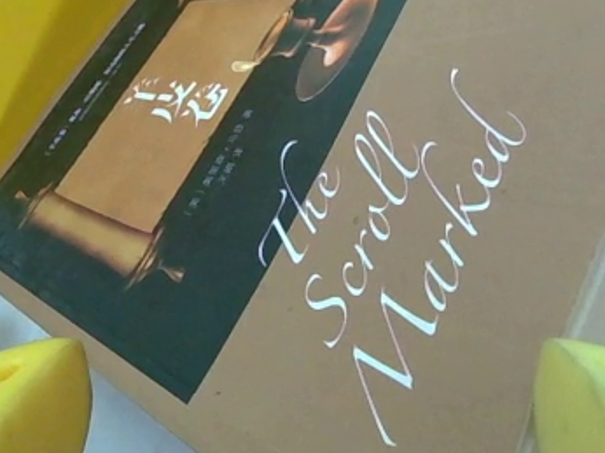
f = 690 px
Operator: The tan scroll-picture book at (413, 181), relative to the gripper: left side or right side?
Robot: right
Operator: How far does the hand have to reach forward to get level with the tan scroll-picture book at (413, 181) in centimetres?
Robot: 4.8
Operator: What up/down adjustment of the end effector, in its own frame, centers it on the tan scroll-picture book at (413, 181) in centimetres?
Robot: up by 0.2
